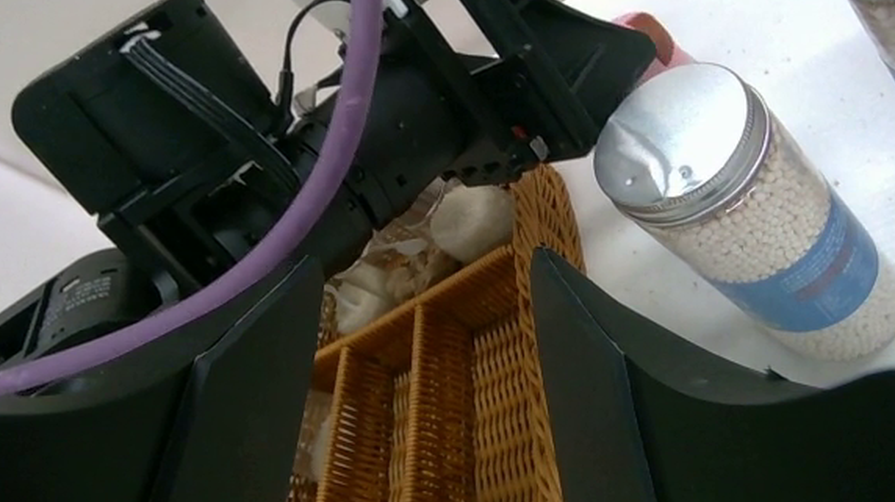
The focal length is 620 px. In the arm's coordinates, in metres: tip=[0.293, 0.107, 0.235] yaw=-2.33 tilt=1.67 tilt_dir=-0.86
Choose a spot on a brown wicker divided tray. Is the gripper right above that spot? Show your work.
Brown wicker divided tray: at (440, 457)
Where the gripper would land: (818, 500)
Error right in the image ≈ -0.180 m
Error up in the image ≈ 0.065 m
Image right, in the arm's axes = (cos(yaw), sin(yaw)) = (cos(-2.33), sin(-2.33)) = (-0.688, -0.725)
Image up, in the arm's axes = (-sin(yaw), cos(yaw)) = (0.725, -0.688)
Move = error right · image right + error up · image up = -0.180 · (-0.688, -0.725) + 0.065 · (0.725, -0.688) = (0.171, 0.086) m
New position = tip + move = (0.293, 0.107) + (0.171, 0.086) = (0.464, 0.193) m
Distance to move = √(0.171² + 0.086²) = 0.191 m
Lined up (within 0.02 m)? 0.191 ≥ 0.02, so no
